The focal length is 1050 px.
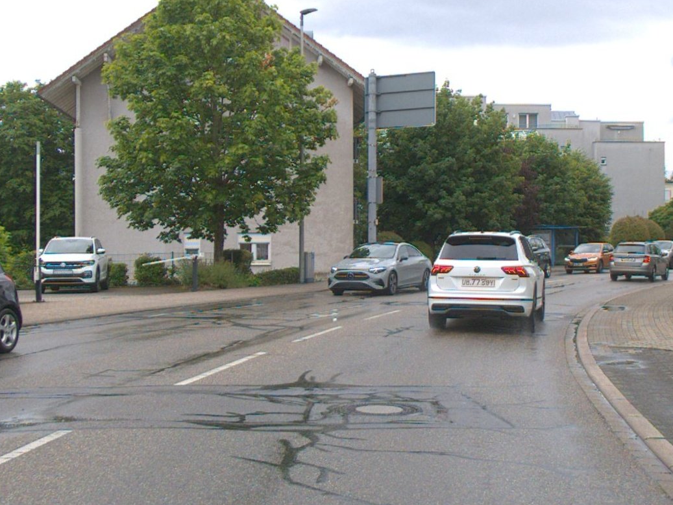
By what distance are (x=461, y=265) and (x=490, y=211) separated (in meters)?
34.1

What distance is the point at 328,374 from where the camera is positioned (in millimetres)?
12028

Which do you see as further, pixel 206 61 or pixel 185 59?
pixel 206 61

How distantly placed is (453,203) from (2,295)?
3699cm

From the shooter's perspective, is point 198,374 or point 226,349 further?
point 226,349

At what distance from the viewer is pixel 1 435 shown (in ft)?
26.1

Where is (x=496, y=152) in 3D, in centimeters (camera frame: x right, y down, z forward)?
(781, -468, 5119)

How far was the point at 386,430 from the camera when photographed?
8352mm

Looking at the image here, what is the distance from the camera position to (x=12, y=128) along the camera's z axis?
75.7 metres

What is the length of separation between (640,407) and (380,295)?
18899mm

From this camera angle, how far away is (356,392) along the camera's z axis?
1067 centimetres

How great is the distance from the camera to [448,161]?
1957 inches

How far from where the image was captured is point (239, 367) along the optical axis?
12322 mm

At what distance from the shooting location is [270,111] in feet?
103

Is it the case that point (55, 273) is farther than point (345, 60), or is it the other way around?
point (345, 60)

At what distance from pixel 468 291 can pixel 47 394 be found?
8573mm

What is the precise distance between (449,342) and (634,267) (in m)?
25.3

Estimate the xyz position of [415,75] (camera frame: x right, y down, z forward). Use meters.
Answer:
(2.74, -5.92, 36.72)

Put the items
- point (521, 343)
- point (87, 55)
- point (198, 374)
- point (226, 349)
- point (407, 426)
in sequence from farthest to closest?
point (87, 55)
point (521, 343)
point (226, 349)
point (198, 374)
point (407, 426)

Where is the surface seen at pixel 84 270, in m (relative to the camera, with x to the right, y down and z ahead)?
(-7.03, 0.47, 29.14)

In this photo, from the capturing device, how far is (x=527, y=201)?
6103 centimetres

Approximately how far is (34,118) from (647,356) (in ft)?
224

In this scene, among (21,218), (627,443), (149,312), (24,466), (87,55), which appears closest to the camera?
(24,466)
